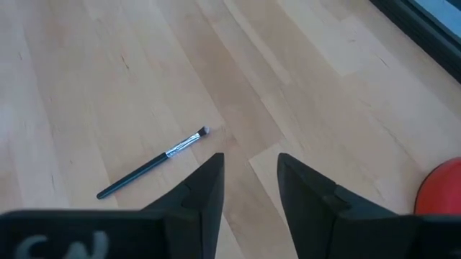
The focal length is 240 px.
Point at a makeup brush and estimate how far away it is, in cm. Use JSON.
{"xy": [162, 157], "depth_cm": 25.3}
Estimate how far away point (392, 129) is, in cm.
24.3
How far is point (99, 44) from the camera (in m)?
0.32
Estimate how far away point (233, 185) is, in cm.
24.0
